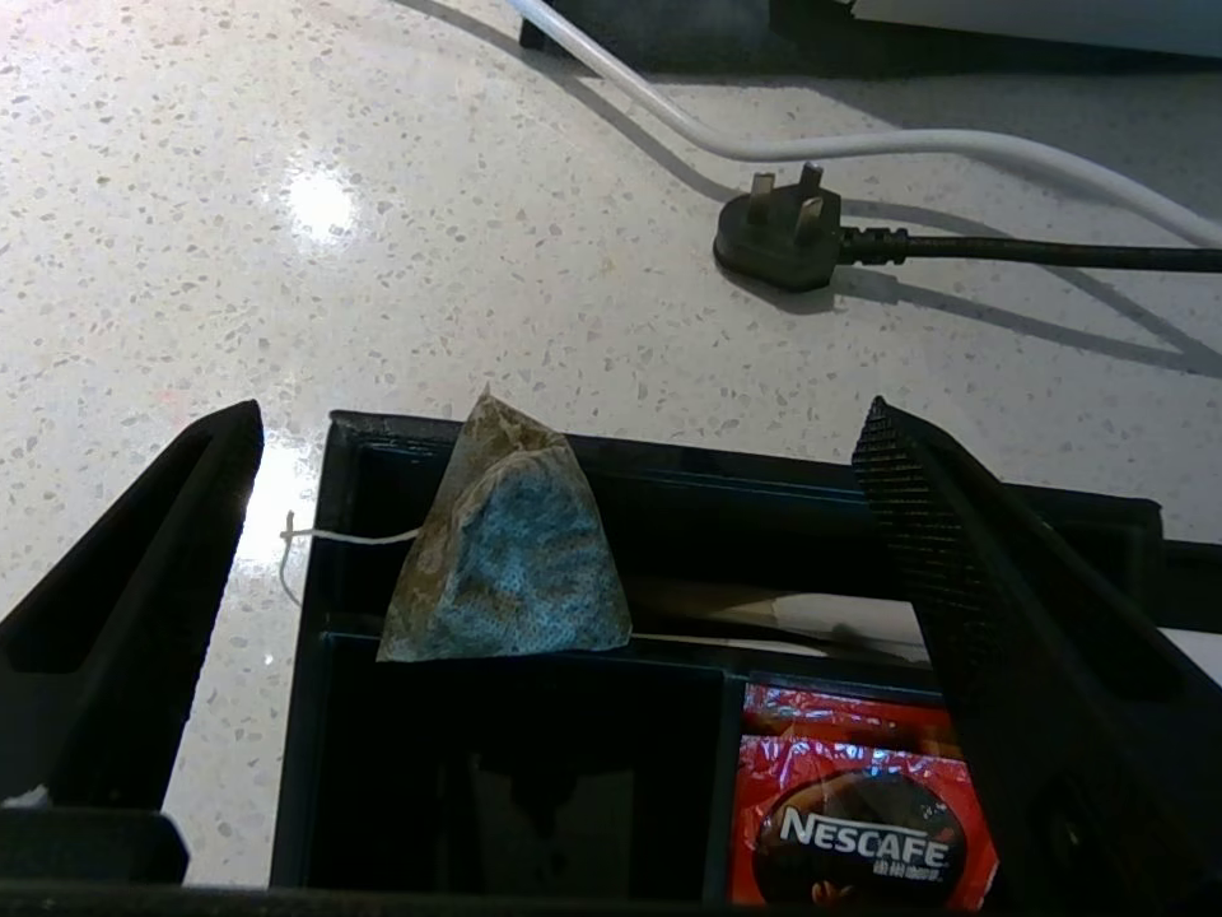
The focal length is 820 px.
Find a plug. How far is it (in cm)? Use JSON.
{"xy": [780, 220], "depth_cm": 26.5}
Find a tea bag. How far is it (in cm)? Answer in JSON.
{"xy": [509, 590], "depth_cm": 14.5}
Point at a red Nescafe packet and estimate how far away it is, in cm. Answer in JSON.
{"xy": [859, 829], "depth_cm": 17.7}
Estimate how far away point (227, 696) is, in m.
0.224
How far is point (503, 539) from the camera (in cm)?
14.2
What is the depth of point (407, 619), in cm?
14.9
